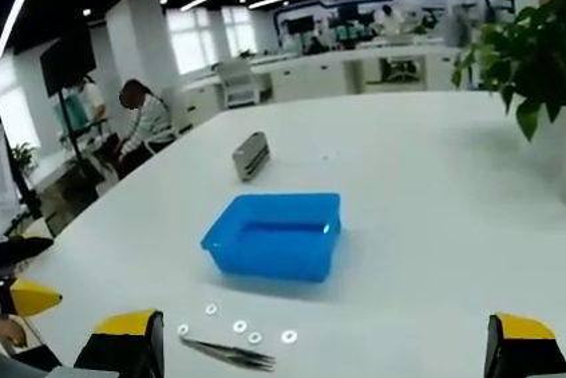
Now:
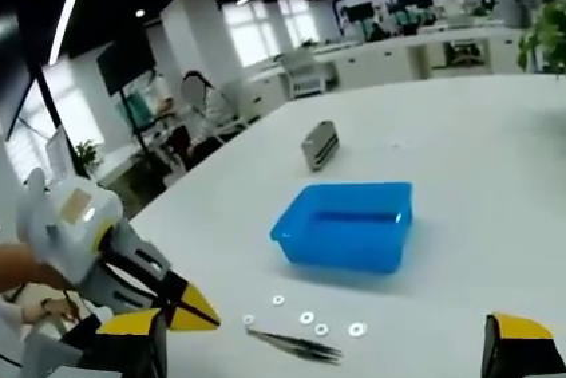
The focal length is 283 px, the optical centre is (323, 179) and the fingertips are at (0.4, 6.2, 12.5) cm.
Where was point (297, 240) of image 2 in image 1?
[228, 250]
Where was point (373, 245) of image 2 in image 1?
[303, 255]
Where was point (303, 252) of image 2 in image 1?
[234, 261]
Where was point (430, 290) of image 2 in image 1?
[360, 297]
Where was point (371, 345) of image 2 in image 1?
[303, 351]
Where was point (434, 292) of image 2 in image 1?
[364, 299]
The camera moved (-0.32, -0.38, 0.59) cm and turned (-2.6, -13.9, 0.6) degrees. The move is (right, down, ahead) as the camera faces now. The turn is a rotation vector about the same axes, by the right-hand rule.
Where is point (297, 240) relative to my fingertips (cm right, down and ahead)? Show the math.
Match in image 1: (228, 250)
Lens distortion: small
Without the rotation = (228, 250) rotated by (2.6, 13.9, -0.6) degrees = (301, 234)
Disparity in y = 234 - 240 = -6 px, too small to triangulate
Estimated depth ≈ 34.6 cm
Right of the camera = (x - centre x) * depth / focal length = (297 - 323) * 34.6 / 283 = -3.2 cm
Down from the camera = (y - centre y) * depth / focal length = (240 - 179) * 34.6 / 283 = 7.5 cm
Offset = (right, down, depth) - fingertips = (-3.2, 7.5, 34.6) - (0.4, 6.2, 12.5) = (-3.6, 1.3, 22.1) cm
Between the fingers? no
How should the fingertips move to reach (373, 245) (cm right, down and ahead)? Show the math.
Match in image 1: (303, 255)
Lens distortion: small
Without the rotation = (303, 255) rotated by (2.6, 13.9, -0.6) degrees = (373, 242)
Disparity in y = 242 - 245 = -3 px, too small to triangulate
Estimated depth ≈ 29.6 cm
Right of the camera ≈ 5.5 cm
Down from the camera ≈ 7.2 cm
Offset = (right, down, depth) - fingertips = (5.5, 7.2, 29.6) - (0.4, 6.2, 12.5) = (5.1, 1.0, 17.1) cm
Between the fingers? no
